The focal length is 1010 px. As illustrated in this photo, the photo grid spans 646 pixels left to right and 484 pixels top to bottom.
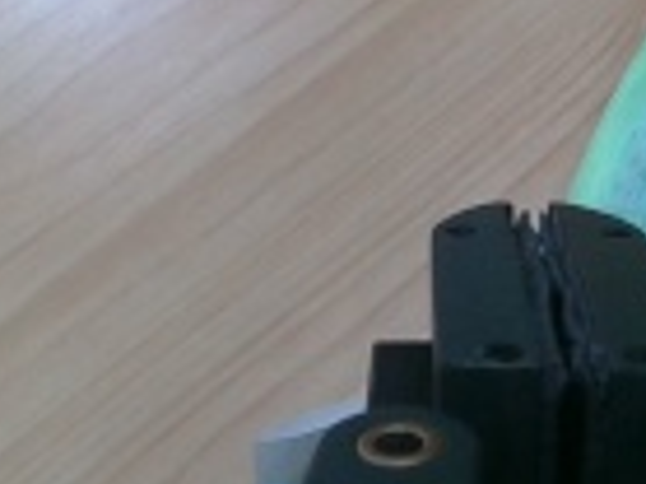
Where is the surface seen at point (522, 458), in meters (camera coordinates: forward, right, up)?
(0.086, 0.018, -0.019)

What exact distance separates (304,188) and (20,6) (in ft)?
0.26

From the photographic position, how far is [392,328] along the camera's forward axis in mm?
167

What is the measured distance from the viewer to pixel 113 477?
162 mm

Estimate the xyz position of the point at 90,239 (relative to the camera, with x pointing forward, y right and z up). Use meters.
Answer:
(0.187, -0.040, 0.000)

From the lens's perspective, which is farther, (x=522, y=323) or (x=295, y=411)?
(x=295, y=411)

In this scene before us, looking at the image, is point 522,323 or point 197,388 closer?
point 522,323

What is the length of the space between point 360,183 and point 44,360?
0.203 feet

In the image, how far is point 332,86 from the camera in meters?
0.20

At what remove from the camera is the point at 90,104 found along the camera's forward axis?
0.667 ft

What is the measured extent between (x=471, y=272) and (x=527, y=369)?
23mm

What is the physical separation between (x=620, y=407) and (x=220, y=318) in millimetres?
100

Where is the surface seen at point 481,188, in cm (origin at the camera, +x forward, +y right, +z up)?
(17.8, 2.8, 0.9)

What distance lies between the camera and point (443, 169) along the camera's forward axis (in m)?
0.18

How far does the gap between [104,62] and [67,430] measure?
7.7cm

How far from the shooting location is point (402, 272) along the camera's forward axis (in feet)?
0.56

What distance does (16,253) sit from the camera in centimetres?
18.8

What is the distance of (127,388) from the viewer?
17.0cm

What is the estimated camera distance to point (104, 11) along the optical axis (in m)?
0.22
